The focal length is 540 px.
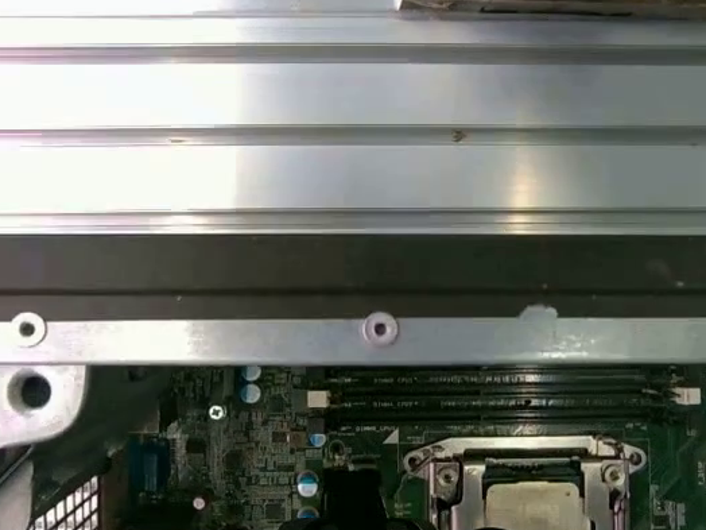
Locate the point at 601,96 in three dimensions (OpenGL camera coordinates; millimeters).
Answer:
(121, 82, -270)

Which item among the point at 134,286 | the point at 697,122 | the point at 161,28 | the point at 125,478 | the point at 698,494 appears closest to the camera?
the point at 134,286

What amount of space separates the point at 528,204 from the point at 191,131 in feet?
0.540

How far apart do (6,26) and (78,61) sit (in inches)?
1.51

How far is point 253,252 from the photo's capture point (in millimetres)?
75

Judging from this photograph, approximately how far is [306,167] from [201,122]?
0.054 m

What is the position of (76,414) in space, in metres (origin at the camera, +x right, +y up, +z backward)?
(-0.040, -0.022, -0.074)

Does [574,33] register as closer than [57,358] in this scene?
No

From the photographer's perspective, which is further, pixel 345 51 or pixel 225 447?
pixel 345 51

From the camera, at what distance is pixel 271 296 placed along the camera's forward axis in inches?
2.95

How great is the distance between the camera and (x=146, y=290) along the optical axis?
73 mm

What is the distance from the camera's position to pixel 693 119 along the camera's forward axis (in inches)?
10.76

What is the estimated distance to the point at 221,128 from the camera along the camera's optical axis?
253 mm

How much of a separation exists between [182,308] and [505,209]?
0.215 metres

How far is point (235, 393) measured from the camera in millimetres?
217

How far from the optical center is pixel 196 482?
0.697 feet

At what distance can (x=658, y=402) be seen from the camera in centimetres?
22.5

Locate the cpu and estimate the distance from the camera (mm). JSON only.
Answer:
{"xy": [539, 510], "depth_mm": 216}
